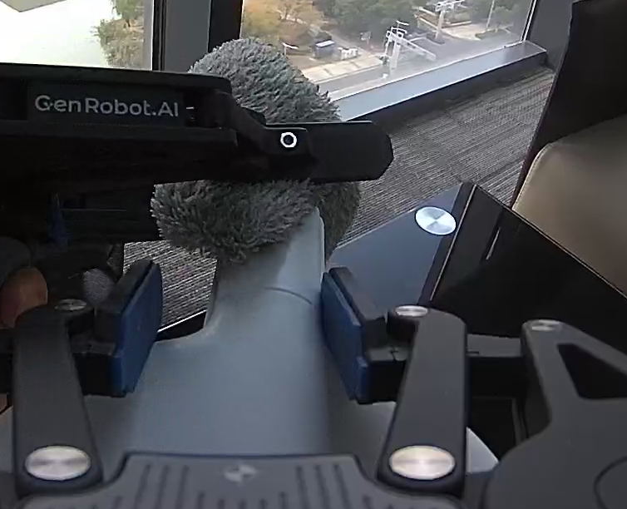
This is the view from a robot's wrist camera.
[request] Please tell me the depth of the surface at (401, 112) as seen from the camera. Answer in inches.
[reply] 70.1 in, roughly.
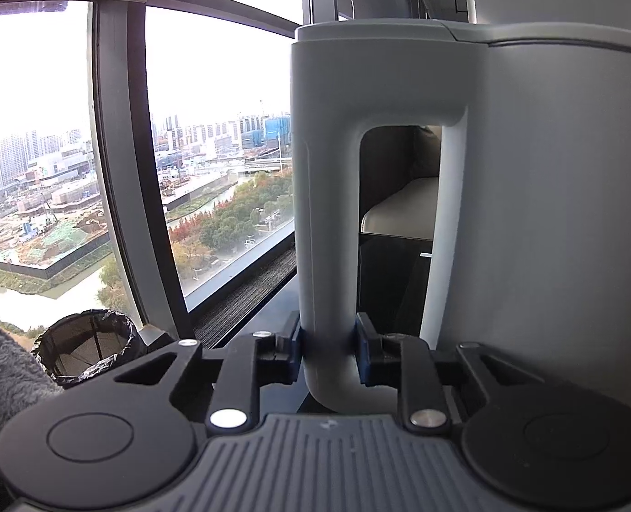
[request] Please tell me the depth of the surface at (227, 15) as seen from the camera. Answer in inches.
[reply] 48.8 in, roughly.
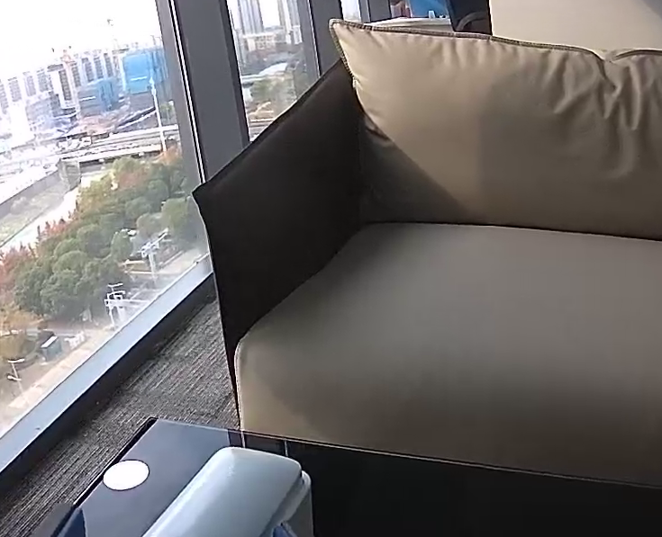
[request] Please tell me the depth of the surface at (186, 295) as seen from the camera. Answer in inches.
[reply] 84.5 in, roughly.
